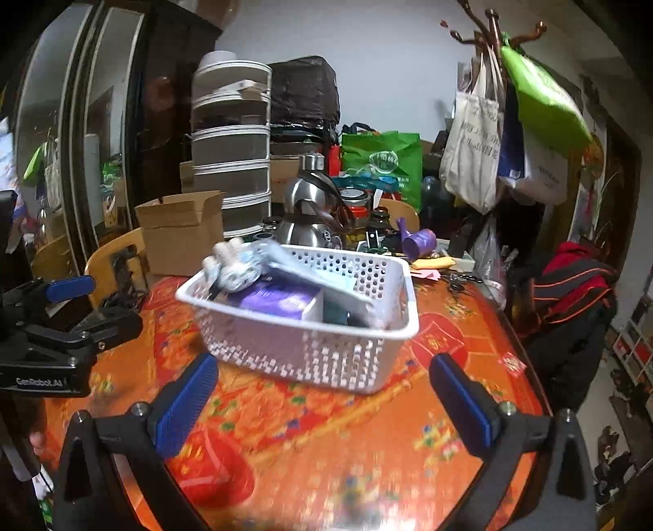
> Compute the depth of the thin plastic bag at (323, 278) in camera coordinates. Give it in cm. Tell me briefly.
32.2 cm from the camera.
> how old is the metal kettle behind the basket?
can't tell from the photo
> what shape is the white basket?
It's roughly rectangular with rounded corners and an open top.
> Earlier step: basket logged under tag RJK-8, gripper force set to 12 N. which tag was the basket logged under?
RJK-8
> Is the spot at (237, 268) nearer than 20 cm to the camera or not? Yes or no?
no
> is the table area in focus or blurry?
mostly in focus
